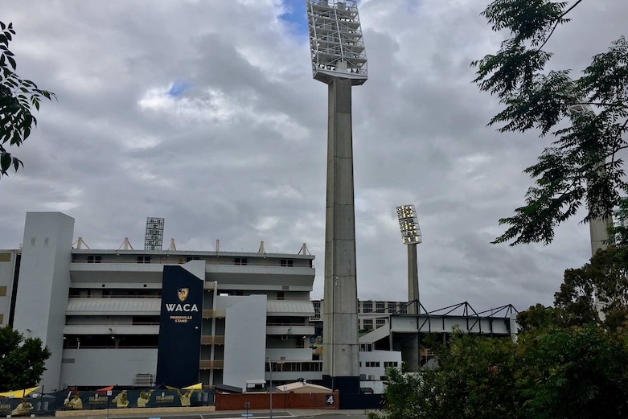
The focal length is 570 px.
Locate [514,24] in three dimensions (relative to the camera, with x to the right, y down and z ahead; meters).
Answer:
(4.28, -3.96, 12.18)

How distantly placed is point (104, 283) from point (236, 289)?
17.7 meters

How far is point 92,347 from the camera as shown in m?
75.9

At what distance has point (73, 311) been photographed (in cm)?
7360

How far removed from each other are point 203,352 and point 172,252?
1504 centimetres

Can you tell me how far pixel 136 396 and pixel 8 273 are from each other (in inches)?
1221

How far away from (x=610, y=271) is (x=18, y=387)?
5606 centimetres

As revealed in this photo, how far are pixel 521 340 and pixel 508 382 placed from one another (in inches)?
94.1

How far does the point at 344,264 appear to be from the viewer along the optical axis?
6288 cm

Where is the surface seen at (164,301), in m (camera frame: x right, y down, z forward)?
(-18.09, 11.09, 68.83)

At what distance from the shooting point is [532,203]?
38.0 feet

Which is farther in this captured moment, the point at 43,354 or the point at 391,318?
the point at 391,318

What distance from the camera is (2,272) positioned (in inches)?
2918

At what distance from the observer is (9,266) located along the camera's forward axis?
74420mm

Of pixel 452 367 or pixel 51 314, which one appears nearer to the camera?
pixel 452 367

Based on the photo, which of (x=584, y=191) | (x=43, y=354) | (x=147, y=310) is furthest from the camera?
(x=147, y=310)

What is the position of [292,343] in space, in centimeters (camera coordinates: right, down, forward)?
(-298, 1835, 7801)

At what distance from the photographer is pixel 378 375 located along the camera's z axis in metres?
73.8

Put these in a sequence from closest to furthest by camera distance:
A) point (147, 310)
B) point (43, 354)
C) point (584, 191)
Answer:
point (584, 191)
point (43, 354)
point (147, 310)

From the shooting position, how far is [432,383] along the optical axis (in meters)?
13.4

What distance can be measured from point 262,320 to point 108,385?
20.7 m

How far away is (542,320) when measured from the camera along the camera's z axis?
3811 cm

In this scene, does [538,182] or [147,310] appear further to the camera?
[147,310]
